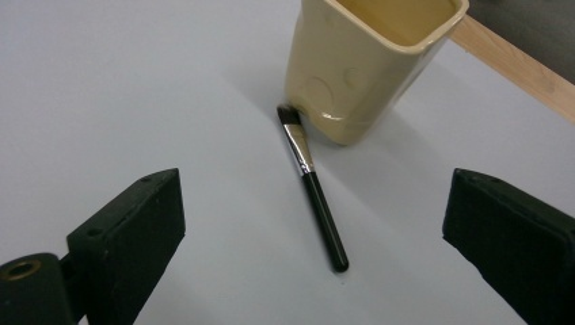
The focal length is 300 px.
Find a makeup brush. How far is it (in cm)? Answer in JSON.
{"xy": [288, 114], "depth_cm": 24.5}
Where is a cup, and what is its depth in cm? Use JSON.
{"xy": [366, 44], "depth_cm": 15.7}
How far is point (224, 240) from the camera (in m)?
0.200
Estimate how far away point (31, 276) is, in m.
0.054
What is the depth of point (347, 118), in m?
0.208
